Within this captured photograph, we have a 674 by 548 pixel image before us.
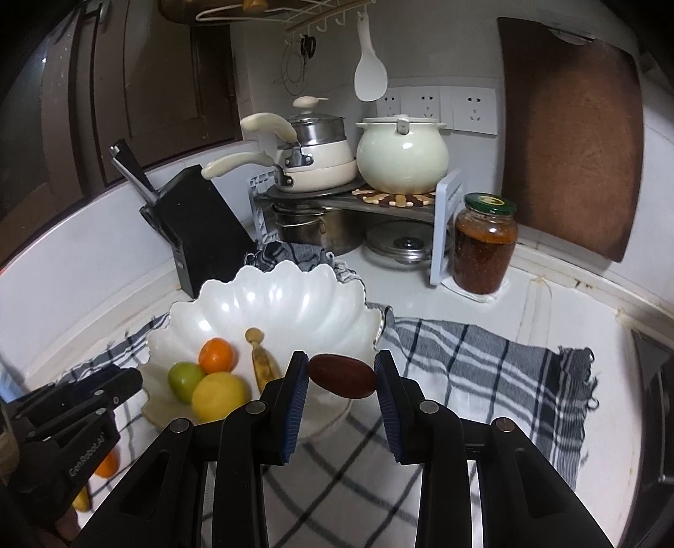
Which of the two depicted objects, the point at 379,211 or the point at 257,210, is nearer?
the point at 379,211

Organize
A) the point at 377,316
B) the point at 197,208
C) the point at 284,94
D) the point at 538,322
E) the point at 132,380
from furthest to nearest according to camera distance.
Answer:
the point at 284,94 → the point at 197,208 → the point at 538,322 → the point at 377,316 → the point at 132,380

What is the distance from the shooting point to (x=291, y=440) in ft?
0.23

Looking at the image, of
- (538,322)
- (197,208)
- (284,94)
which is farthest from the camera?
(284,94)

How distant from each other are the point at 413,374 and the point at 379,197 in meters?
0.27

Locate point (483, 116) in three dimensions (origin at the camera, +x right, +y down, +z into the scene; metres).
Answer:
(0.253, -0.307, 0.332)

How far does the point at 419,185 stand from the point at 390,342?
0.25m

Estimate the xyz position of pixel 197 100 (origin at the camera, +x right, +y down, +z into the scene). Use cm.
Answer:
(-33.5, -44.3, 41.8)

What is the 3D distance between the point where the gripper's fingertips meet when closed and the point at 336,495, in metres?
0.15

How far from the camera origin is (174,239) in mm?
370

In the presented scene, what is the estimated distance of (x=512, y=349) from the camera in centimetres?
26.9

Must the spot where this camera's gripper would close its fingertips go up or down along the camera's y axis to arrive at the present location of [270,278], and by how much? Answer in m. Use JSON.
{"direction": "up", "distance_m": 0.053}

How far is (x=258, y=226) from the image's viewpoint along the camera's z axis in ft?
1.78

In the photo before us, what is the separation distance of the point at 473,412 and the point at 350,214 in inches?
15.46

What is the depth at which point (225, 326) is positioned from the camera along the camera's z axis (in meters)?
0.35

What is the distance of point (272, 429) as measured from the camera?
0.218 feet

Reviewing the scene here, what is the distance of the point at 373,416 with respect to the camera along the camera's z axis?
0.783ft

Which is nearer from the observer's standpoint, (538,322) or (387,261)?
(538,322)

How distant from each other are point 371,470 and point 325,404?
3.18 inches

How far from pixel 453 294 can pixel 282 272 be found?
0.868 feet

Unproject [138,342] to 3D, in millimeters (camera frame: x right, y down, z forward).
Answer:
(-349, 91, 341)

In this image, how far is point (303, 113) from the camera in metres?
0.42

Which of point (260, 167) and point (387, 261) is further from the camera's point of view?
point (260, 167)

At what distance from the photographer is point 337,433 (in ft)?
0.74

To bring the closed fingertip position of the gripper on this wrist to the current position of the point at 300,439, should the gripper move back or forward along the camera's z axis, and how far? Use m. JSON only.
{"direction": "forward", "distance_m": 0.041}

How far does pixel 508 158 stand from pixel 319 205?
349 mm

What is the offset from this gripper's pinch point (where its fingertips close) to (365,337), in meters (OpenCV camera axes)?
(0.025, 0.013, 0.143)
